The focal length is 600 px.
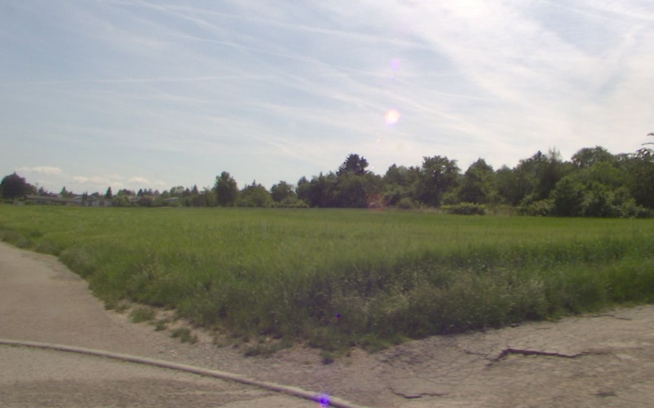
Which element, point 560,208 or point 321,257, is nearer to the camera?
point 321,257

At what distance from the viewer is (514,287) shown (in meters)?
7.98

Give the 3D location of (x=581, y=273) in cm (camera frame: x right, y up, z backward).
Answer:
(385, -101, -880)

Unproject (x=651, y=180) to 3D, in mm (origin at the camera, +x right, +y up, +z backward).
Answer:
(35310, 2472, -63345)

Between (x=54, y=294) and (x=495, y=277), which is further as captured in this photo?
(x=54, y=294)

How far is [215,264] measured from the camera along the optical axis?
385 inches

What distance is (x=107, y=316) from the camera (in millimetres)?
9323

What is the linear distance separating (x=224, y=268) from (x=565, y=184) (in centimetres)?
6681

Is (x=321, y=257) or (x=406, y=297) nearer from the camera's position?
(x=406, y=297)

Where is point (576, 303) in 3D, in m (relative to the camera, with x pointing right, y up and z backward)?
(3.53, -1.34, -8.22)

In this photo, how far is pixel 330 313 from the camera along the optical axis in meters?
7.49

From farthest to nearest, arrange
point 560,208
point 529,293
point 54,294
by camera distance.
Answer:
point 560,208 → point 54,294 → point 529,293

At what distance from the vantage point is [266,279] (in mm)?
8479

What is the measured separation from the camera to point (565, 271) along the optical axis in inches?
355

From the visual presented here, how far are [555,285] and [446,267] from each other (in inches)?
61.3

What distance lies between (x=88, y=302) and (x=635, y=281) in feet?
31.2

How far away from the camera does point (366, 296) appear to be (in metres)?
7.75

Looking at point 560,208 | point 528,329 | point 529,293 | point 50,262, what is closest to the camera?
point 528,329

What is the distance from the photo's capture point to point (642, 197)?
6510cm

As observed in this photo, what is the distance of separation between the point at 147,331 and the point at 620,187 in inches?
3021

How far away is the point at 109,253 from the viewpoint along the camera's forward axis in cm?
1520

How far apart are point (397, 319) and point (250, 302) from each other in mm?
2167

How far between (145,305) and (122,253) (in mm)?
5668
